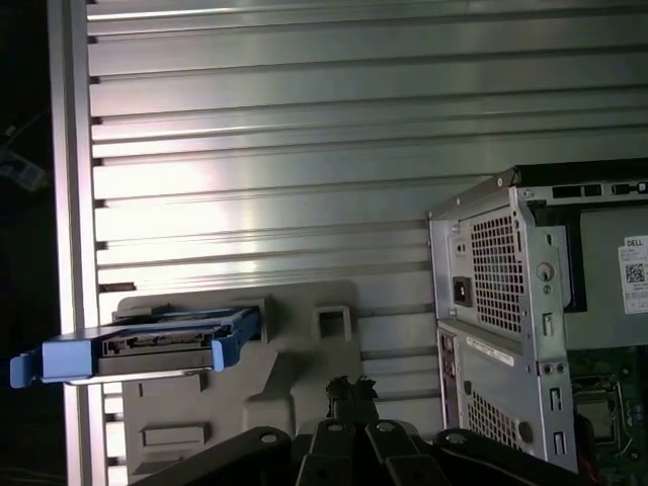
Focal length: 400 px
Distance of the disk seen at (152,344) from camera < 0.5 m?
yes

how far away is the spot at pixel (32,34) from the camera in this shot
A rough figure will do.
around 1.20 m

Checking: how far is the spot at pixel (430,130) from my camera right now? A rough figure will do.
around 0.38 m

